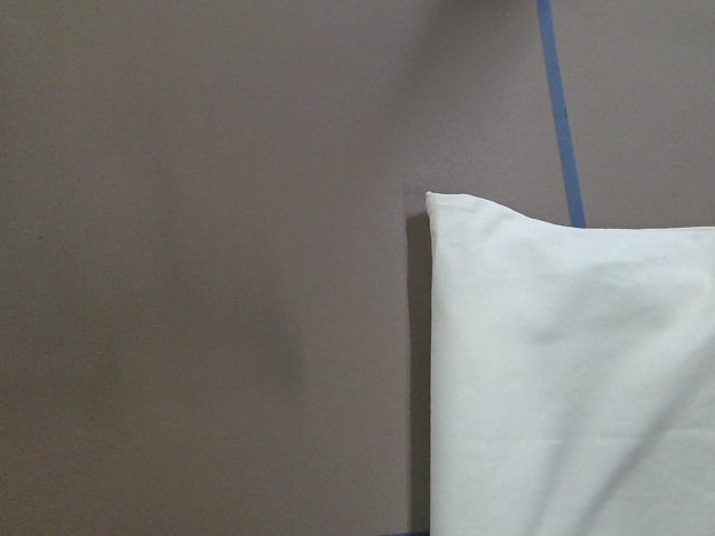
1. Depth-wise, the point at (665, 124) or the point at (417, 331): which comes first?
The point at (417, 331) is the nearer one.
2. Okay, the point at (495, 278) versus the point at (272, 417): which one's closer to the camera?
That would be the point at (272, 417).
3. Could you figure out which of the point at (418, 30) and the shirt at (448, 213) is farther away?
The point at (418, 30) is the more distant one.
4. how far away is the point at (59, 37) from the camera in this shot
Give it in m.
It's 0.278 m away.
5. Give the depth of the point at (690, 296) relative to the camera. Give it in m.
0.312 m.
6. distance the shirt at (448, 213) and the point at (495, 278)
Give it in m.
approx 0.047 m
